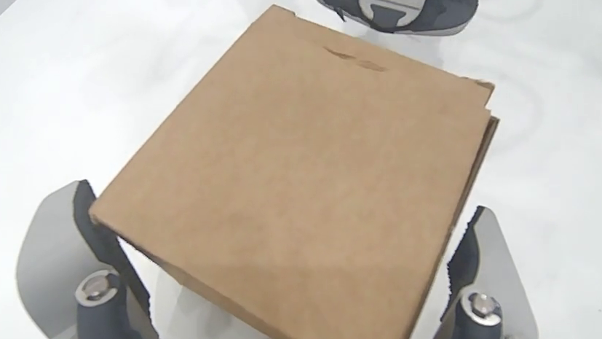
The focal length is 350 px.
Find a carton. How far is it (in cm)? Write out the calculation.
Location: (301, 195)
Edges: (167, 117), (446, 244)
Size in the image = √((446 - 167)² + (244 - 117)²) = 307 px
True size ≈ 8.5 cm
Distance = focal length × true size / size in the image = 350 × 8.5 / 307 = 9.7 cm
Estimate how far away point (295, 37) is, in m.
0.116
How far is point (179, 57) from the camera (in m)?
0.223
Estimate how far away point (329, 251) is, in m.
0.084
